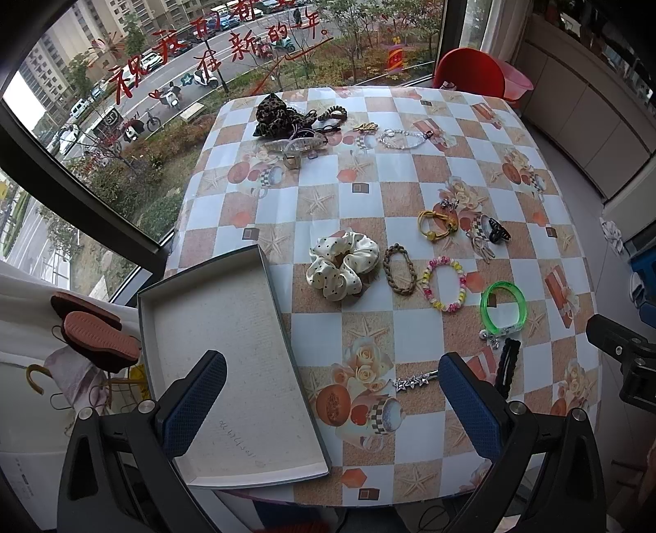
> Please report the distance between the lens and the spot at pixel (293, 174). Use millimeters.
384
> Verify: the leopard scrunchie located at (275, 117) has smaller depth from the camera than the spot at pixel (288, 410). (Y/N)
N.
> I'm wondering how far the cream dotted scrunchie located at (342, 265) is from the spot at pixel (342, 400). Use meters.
0.164
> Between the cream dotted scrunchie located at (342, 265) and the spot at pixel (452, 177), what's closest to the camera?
cream dotted scrunchie located at (342, 265)
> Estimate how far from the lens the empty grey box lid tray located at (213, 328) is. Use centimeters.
30.8
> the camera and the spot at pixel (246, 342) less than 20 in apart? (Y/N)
Y.
